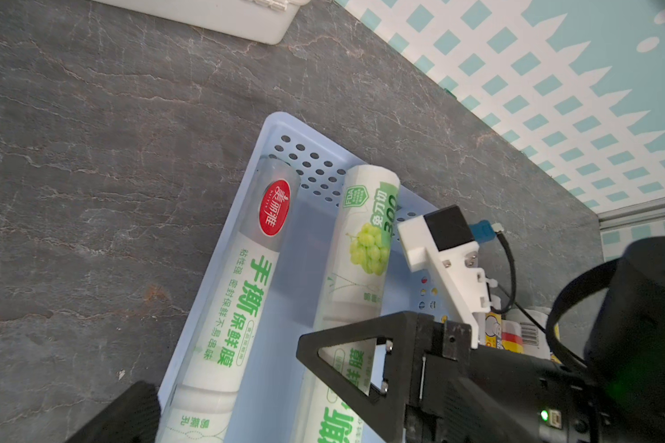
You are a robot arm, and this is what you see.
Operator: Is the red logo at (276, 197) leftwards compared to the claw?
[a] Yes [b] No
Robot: [a]
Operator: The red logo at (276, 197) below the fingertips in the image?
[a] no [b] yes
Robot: [a]
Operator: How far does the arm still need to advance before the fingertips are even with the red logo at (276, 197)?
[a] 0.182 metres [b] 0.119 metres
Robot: [a]
